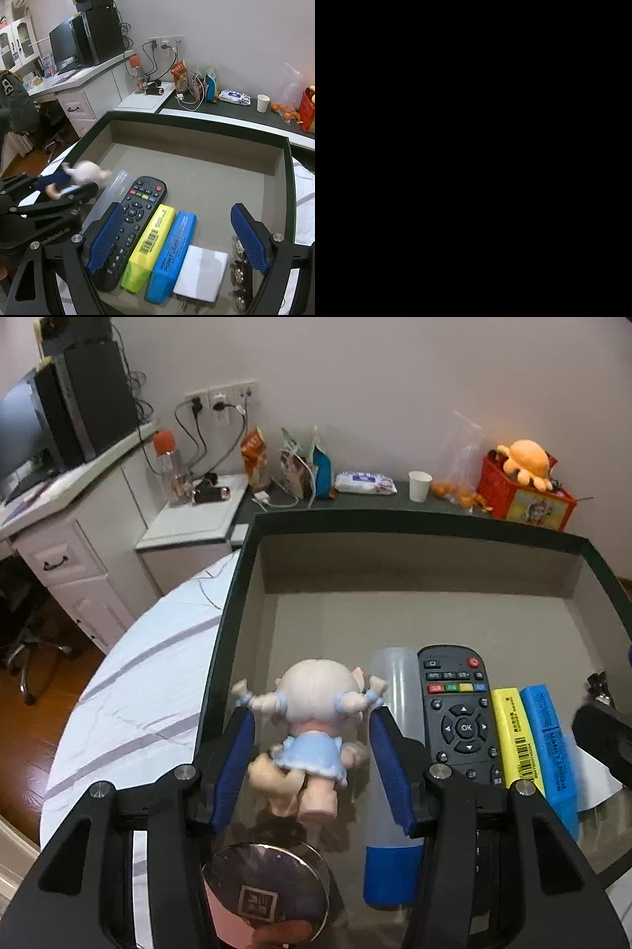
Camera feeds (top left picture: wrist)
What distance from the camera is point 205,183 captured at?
0.661 feet

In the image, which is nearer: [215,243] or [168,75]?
[215,243]

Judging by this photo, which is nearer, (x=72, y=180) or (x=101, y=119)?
(x=72, y=180)

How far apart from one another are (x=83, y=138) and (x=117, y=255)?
17.2 centimetres

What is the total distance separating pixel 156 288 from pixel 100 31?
111.1cm

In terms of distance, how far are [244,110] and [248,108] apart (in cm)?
4.7

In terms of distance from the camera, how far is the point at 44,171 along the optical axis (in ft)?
0.97

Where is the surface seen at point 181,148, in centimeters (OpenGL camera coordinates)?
(3.5, 1.3, -24.2)

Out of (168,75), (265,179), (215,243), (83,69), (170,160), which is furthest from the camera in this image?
(168,75)

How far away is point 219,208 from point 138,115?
0.577 ft

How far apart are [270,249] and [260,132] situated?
0.517 ft

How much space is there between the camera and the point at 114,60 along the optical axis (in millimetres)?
864

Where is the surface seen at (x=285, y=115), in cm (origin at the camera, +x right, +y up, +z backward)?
(69.8, 24.6, -68.0)

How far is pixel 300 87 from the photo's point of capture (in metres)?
0.61

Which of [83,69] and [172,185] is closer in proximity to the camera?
[172,185]

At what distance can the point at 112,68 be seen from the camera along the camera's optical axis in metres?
0.88

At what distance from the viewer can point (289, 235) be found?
9.2cm

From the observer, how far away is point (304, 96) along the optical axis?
0.59m

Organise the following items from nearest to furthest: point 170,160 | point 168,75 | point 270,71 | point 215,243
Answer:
1. point 215,243
2. point 170,160
3. point 270,71
4. point 168,75

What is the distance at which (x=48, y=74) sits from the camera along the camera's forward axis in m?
1.42

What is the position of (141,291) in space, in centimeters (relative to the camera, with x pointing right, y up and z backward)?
(-2.1, -13.8, -12.7)

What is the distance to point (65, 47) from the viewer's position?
991mm

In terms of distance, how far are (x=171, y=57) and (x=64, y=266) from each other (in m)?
1.13
